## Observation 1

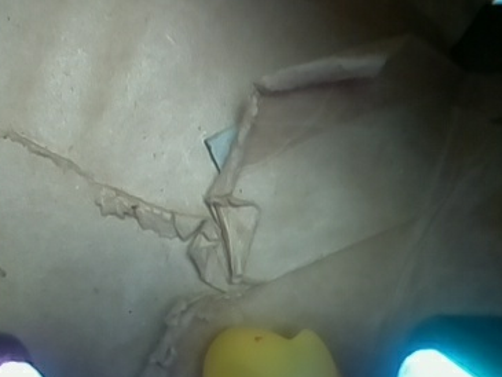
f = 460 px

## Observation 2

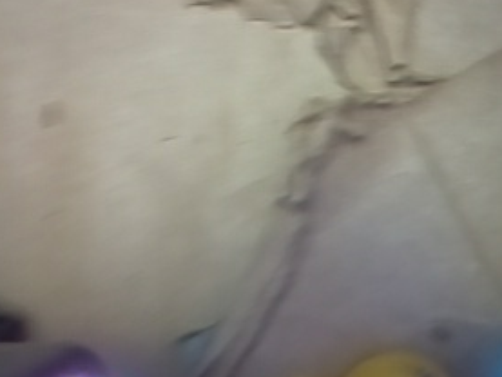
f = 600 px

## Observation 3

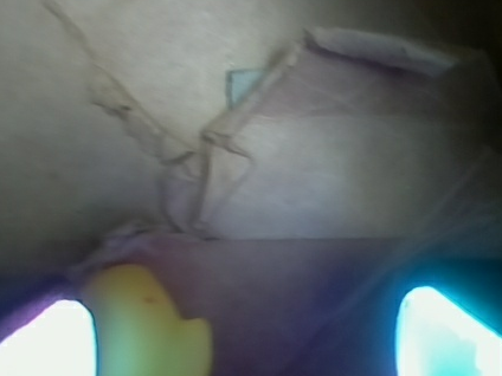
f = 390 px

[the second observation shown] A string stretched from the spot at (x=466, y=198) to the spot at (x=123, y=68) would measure 2 inches.
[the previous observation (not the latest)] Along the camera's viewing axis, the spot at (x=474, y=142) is 4 inches out.
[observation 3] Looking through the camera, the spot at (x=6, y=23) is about 3 inches away.
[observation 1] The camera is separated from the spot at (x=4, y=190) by 4 inches.
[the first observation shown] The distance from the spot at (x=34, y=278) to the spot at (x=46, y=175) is 1 inch.
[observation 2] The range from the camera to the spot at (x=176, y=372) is 4 inches.
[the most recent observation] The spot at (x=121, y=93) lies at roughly 3 inches from the camera.
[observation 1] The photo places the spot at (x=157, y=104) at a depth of 4 inches.
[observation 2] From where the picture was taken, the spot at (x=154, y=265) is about 4 inches away.
